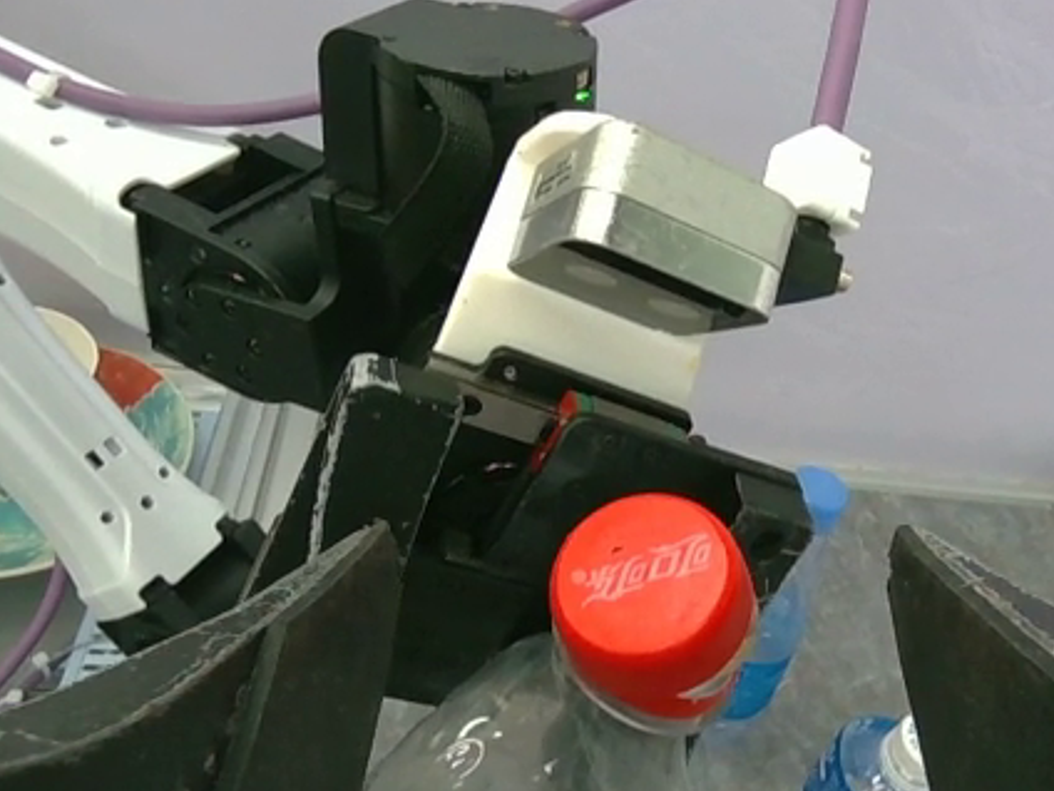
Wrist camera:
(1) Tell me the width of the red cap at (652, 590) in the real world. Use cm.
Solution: about 3.0 cm
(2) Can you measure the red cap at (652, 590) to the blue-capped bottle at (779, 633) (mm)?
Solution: about 424 mm
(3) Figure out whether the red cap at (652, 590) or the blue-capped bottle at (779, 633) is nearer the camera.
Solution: the red cap
